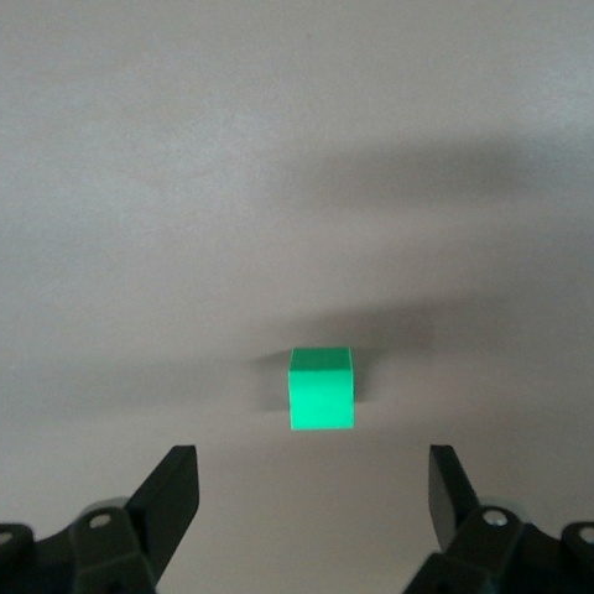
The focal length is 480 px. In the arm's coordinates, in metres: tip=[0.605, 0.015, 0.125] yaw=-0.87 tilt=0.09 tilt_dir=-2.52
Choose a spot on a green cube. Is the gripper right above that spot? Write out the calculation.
Green cube: pixel (321, 387)
Spot straight below the gripper: (324, 389)
Offset right in the image ≈ -0.002 m
Offset up in the image ≈ 0.001 m
Image right, in the arm's axes = (cos(yaw), sin(yaw)) = (cos(-0.87), sin(-0.87)) = (0.645, -0.764)
Image up, in the arm's axes = (-sin(yaw), cos(yaw)) = (0.764, 0.645)
Move = offset right · image right + offset up · image up = -0.002 · (0.645, -0.764) + 0.001 · (0.764, 0.645) = (-0.001, 0.002) m
Target = tip + move = (0.605, 0.015) + (-0.001, 0.002) = (0.604, 0.017) m
Length of the move = √((-0.001)² + 0.002²) = 0.002 m
Lined up (within 0.02 m)? 0.002 < 0.02, so yes
